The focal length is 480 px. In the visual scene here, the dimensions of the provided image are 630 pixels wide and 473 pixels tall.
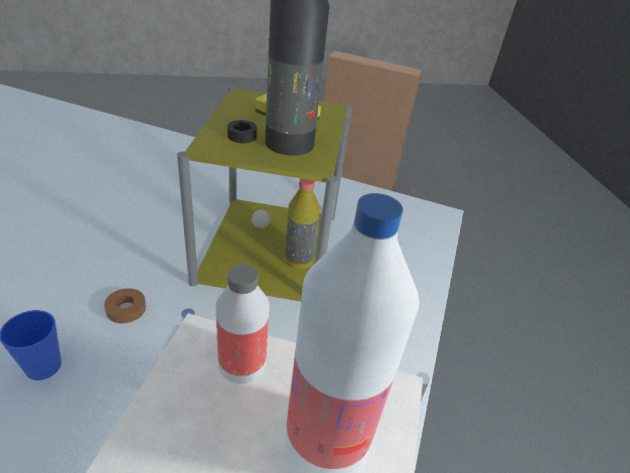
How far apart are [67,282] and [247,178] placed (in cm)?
52.7

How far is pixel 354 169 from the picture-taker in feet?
8.686

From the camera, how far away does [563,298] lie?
2.130 m

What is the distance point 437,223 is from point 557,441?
0.934 meters

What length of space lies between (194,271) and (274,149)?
0.987 ft

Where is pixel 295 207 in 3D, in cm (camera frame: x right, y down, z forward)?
(-3.8, -5.6, 93.8)

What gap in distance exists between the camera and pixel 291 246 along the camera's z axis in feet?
3.258

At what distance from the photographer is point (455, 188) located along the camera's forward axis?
2766 mm

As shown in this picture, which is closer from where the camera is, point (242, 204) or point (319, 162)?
point (319, 162)

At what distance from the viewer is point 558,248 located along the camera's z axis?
95.22 inches

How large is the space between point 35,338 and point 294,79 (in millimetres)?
594

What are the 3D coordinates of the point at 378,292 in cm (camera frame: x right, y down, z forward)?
(4.3, 3.8, 32.2)

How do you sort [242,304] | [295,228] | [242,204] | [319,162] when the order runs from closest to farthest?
[242,304] < [319,162] < [295,228] < [242,204]

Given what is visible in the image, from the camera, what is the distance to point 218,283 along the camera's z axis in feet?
3.185

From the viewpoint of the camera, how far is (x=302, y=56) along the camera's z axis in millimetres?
720

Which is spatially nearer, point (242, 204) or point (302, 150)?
point (302, 150)

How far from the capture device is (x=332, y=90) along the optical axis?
7.962 feet

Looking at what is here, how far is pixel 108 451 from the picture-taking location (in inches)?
18.88

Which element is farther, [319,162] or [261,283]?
[261,283]

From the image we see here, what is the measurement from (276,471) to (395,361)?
20.7 centimetres

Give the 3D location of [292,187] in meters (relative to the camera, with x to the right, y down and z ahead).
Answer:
(-0.061, -0.131, 1.288)

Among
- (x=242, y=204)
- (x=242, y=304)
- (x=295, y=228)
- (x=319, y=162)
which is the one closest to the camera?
(x=242, y=304)

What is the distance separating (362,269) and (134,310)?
681 mm
